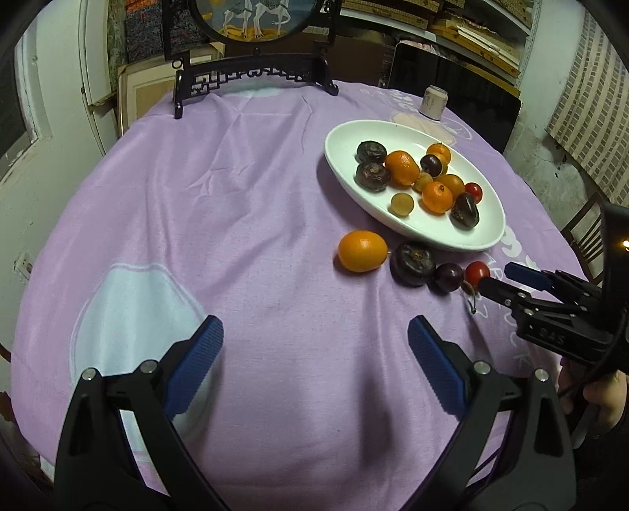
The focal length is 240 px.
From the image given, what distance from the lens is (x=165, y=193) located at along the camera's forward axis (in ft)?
0.747

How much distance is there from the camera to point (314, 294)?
181mm

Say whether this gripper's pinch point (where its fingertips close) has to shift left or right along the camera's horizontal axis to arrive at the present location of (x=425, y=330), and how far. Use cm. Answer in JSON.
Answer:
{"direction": "right", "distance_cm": 5.0}

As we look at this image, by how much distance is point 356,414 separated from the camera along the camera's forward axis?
12.9 cm

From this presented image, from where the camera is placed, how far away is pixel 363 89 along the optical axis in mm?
589

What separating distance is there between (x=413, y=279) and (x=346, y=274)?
0.187 feet

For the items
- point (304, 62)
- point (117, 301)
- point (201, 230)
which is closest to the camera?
point (117, 301)

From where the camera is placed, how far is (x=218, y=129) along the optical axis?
1.078 ft

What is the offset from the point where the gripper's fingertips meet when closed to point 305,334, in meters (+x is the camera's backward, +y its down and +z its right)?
(-0.031, 0.025, -0.006)

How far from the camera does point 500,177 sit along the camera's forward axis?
1.224 feet

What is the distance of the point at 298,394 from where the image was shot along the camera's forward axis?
135mm

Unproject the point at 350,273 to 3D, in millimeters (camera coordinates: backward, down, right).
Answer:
(-197, 20, 30)

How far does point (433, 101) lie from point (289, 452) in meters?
0.715

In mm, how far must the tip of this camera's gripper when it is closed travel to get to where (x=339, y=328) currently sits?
47

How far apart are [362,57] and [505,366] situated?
1345 millimetres

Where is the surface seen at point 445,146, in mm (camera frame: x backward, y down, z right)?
(-313, -162, 205)

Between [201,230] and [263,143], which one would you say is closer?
[201,230]

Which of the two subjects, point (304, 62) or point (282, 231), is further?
point (304, 62)

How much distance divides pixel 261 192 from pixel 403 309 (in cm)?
17.6

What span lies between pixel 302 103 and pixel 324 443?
53.0 centimetres

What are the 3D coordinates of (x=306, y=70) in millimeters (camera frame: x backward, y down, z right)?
(-499, -461, -21)

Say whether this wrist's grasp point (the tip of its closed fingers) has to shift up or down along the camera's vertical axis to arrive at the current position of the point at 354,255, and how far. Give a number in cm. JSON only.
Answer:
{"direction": "up", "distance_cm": 3.0}

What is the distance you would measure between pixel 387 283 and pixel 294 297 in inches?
3.09

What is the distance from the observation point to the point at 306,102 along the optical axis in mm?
436

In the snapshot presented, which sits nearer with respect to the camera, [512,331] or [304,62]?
[512,331]

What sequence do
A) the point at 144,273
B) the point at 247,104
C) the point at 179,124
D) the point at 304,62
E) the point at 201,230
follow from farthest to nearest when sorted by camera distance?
1. the point at 304,62
2. the point at 247,104
3. the point at 179,124
4. the point at 201,230
5. the point at 144,273

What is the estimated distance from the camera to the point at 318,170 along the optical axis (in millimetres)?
281
